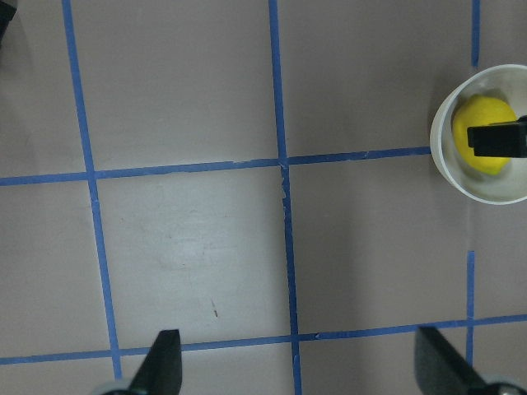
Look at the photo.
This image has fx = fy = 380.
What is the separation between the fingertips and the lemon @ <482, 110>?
38.8 centimetres
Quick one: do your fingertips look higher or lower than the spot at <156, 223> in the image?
lower
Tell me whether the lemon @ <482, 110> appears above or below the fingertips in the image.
above
